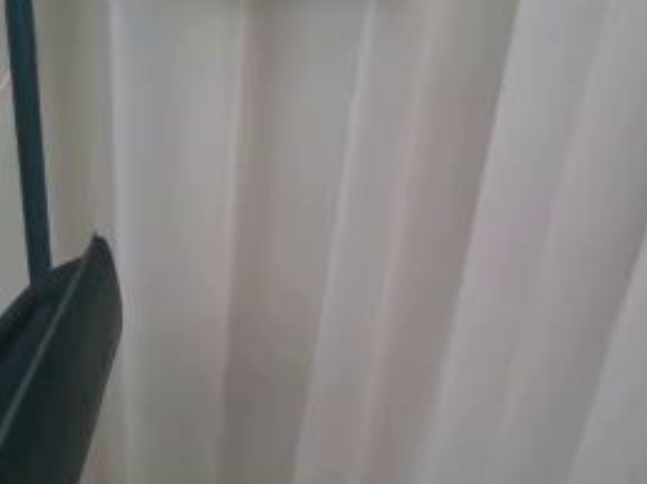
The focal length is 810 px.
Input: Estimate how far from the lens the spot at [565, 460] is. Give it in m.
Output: I'd estimate 1.053 metres.
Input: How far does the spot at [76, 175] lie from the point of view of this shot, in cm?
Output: Around 91.8 centimetres.
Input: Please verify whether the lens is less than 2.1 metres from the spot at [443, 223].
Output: yes
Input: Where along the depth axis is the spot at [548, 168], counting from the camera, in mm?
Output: Somewhere near 851 millimetres.
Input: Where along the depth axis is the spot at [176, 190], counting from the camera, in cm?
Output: Roughly 93.1 centimetres.
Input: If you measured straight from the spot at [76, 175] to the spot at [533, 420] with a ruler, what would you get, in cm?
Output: Around 62.5 centimetres, point to point.
